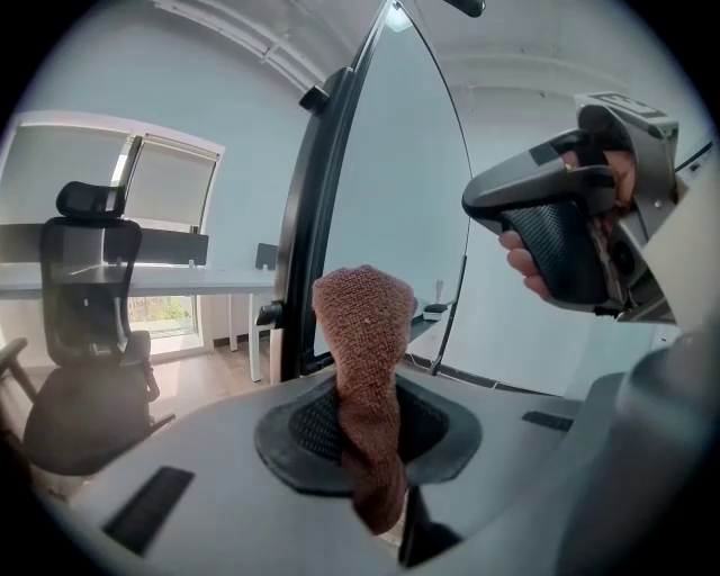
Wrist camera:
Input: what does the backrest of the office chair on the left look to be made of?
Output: The chair's backrest looks like black mesh.
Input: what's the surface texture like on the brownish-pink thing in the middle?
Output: It has a nubby, woven-looking fabric texture.
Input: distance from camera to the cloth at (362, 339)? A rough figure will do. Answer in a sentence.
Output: The cloth at (362, 339) sits about 8 centimeters away.
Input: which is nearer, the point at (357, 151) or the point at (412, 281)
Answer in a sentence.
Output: I'd say the point at (357, 151).
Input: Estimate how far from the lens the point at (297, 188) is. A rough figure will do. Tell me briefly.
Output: Looks like 13 centimeters.
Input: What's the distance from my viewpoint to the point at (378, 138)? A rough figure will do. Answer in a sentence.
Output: The point at (378, 138) sits about 18 centimeters away.
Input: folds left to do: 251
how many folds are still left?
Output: There are 251 folds left to do.
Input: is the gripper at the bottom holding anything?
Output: Yes, it appears to be holding a brownish-pink piece of fabric.
